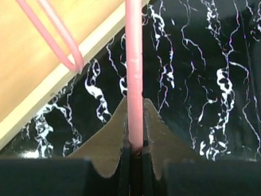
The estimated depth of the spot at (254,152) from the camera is 20 inches.
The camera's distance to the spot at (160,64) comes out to 20 inches.
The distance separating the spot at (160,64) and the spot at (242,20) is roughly 7 inches.
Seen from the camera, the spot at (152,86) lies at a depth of 20 inches.
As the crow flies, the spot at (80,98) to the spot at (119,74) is 3 inches.
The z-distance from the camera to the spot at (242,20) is 21 inches.
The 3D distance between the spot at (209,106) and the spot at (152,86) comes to 4 inches.
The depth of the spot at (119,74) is 20 inches.
